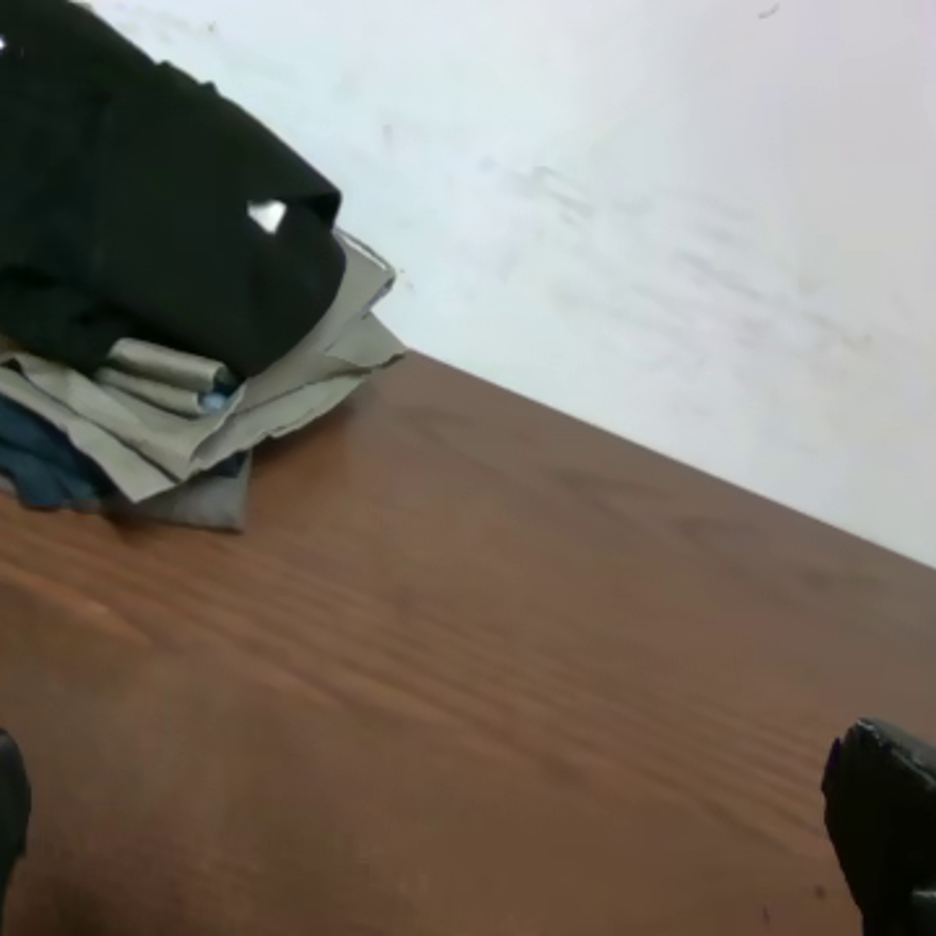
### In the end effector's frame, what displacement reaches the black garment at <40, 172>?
Left: 152 mm / up: 32 mm / forward: 275 mm

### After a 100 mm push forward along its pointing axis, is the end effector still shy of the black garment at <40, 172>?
Yes

